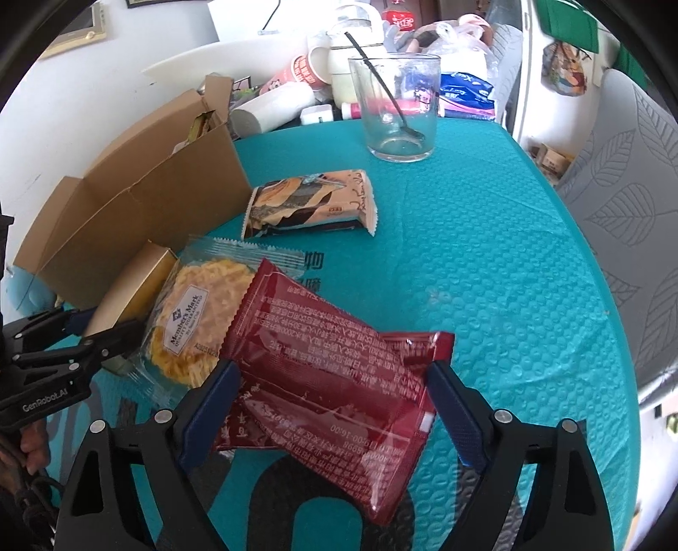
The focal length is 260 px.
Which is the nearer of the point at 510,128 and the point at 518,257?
the point at 518,257

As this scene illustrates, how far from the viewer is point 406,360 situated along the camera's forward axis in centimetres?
10.6

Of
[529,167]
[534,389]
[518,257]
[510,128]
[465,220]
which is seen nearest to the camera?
[534,389]

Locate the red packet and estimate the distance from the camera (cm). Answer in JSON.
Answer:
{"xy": [339, 377], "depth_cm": 10.4}

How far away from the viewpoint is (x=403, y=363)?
106mm

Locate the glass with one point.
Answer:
[392,113]

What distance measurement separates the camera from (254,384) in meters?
0.11

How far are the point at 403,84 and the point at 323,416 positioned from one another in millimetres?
237

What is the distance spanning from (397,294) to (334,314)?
0.05 m

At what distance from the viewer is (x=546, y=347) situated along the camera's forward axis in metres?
0.11

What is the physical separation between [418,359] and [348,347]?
0.102ft

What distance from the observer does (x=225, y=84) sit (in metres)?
0.15

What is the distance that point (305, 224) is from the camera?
0.580ft

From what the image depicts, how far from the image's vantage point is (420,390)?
0.331 ft

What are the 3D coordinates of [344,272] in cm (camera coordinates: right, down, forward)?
(0.7, -1.1, 16.6)

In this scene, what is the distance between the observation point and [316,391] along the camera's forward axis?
103 millimetres

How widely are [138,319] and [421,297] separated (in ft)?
0.61

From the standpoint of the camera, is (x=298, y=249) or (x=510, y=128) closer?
(x=298, y=249)

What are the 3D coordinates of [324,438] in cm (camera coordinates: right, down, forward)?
(-0.4, 6.1, 9.5)
